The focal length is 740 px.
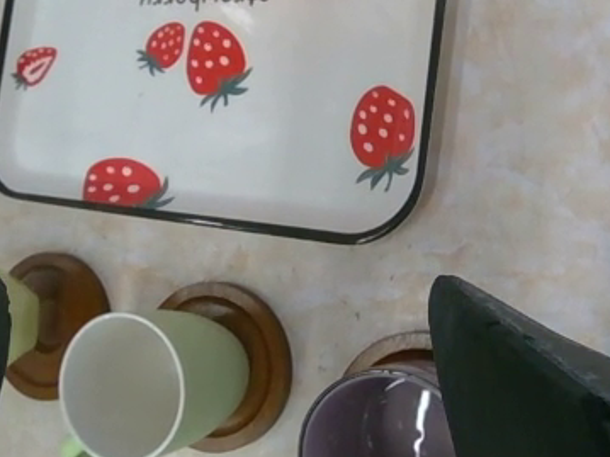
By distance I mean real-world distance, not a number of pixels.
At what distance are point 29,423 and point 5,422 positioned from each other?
0.94 inches

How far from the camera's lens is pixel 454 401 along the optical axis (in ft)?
0.446

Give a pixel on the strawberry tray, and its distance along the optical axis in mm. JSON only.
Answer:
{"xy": [293, 116], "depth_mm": 484}

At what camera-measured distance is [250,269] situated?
491 millimetres

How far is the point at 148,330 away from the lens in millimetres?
415

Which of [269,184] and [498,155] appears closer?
[498,155]

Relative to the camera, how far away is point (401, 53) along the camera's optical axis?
1.506 ft

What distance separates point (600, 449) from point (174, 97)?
46.7 centimetres

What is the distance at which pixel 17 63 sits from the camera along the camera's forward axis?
57.5 centimetres

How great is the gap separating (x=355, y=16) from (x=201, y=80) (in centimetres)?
11.8

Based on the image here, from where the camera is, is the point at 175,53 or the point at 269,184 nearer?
the point at 269,184

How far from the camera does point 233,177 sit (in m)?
0.496

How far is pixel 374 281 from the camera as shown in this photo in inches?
18.08

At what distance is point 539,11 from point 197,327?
0.271m

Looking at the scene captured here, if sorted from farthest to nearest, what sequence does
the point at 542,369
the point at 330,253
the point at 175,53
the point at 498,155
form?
1. the point at 175,53
2. the point at 330,253
3. the point at 498,155
4. the point at 542,369

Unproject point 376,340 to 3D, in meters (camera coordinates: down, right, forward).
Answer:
(0.068, 0.042, 0.457)

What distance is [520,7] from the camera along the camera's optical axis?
1.438ft

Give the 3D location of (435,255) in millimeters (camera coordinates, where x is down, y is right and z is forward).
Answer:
(16, 76, 447)
